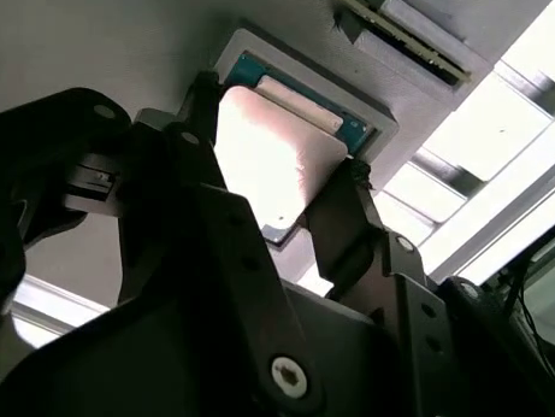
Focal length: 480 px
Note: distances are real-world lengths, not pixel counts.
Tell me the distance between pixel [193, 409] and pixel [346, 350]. 30 millimeters
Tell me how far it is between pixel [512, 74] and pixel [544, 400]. 108 millimeters
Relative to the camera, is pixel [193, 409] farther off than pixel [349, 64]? no
